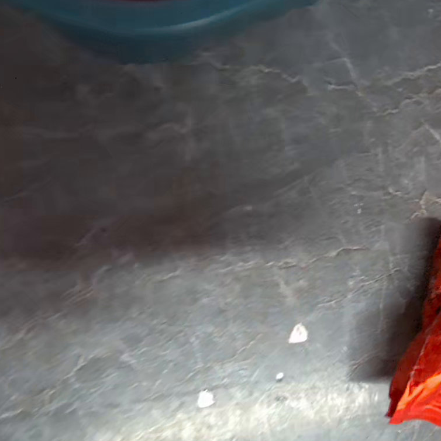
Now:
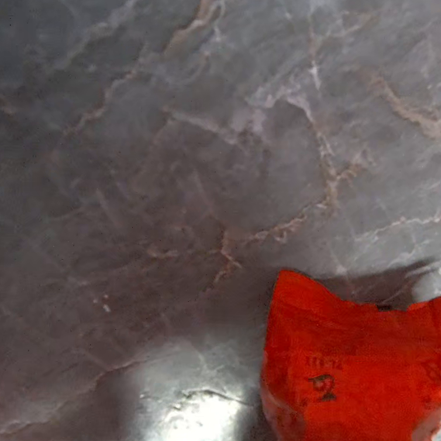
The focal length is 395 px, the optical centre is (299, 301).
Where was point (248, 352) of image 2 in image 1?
[413, 265]
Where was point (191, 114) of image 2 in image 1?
[431, 128]
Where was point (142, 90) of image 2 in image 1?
[416, 108]
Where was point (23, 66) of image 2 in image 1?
[374, 77]
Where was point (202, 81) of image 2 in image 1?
out of view
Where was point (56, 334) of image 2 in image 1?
[330, 216]
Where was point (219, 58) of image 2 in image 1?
out of view
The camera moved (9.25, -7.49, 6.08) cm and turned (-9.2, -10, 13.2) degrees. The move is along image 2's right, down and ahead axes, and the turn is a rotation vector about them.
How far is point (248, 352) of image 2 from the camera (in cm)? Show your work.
Match in image 1: (413, 265)
Lens distortion: small
With the camera's turn undone = (413, 265) rotated by (9.2, 10, -13.2) degrees = (477, 158)
Shift in x = 477 − 248 = 229 px
Pixels from centre = 477 − 299 = 178 px
Depth = (focal length × move right − pixels from centre × move ahead) / shift = (395 × 9.25 − 178 × 6.08) / 229 = (3653.75 − 1082.24) / 229 = 2571.51 / 229 = 11.2 cm
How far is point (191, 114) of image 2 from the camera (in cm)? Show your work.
Match in image 1: (431, 128)
Lens distortion: small, but non-square pixels can throw off triangulation
Depth by eye ≈ 9.2 cm
